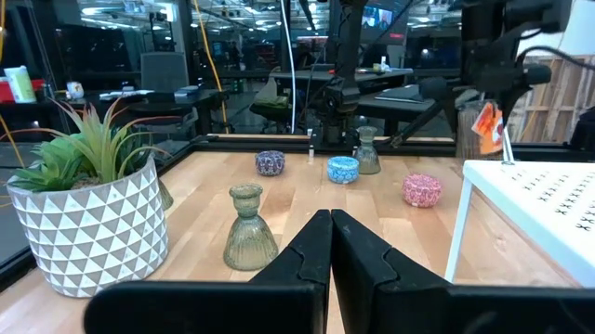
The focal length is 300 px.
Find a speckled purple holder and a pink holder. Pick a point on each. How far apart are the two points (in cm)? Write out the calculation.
Speckled purple holder: at (270, 158), depth ≈ 63.0 cm
Pink holder: at (422, 188), depth ≈ 49.4 cm
Gap across the image ≈ 27.0 cm
Depth gap = 63.0 - 49.4 = 13.6 cm
Distance = √(gap across the image² + depth gap²) = √(27.0² + 13.6²) = 30.2 cm
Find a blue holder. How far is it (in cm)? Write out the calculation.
Position in the image: (341, 168)
Edges: (327, 170), (358, 170)
Size in the image = 358 - 327 = 31 px
True size ≈ 6.0 cm
Depth = focal length × true size / size in the image = 300 × 6.0 / 31 = 58.1 cm
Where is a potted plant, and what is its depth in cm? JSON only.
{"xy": [85, 198], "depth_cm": 28.1}
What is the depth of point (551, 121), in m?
3.22
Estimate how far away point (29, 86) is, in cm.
210.1
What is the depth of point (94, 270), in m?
0.31
